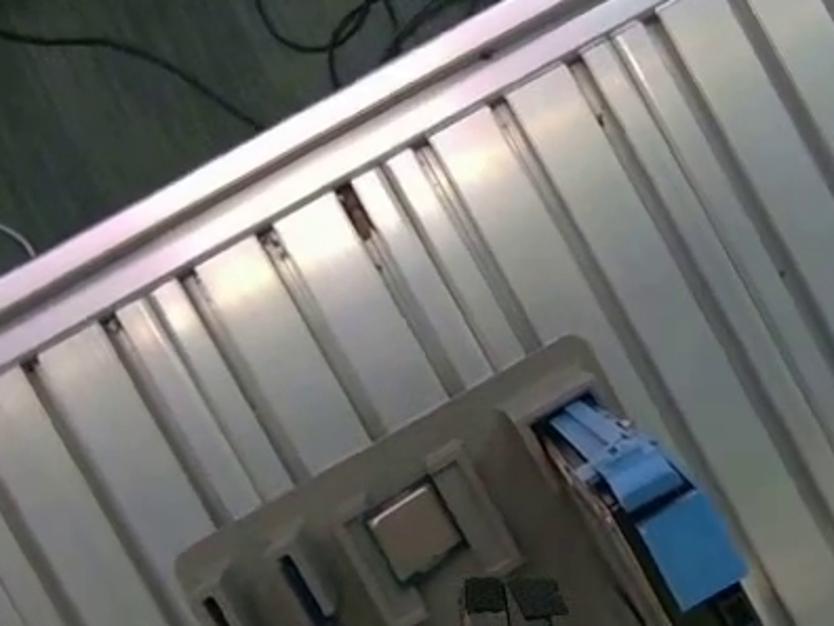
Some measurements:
Query: Quick check: the square processor chip wider than 7 cm? (Y/N)
Result: N.
Query: Please give distance of the disk @ (651, 506) from the grey parts holder @ (458, 462). (Unit: cm) No need to be exact. Reply in plain English.
Result: It comes to 15 cm.
Query: Checking: how far is the slatted metal counter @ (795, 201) from the square processor chip @ (409, 530)? (Unit: cm) No need to be exact. Reply in plain English.
Result: Straight line: 23 cm.
Query: Of the disk and the slatted metal counter, which sits deeper in the scene? Reply in plain English.
Result: My answer is the slatted metal counter.
Query: The grey parts holder is how far from the camera? (Unit: cm) No need to be exact. Reply in plain English.
Result: 36 cm, roughly.
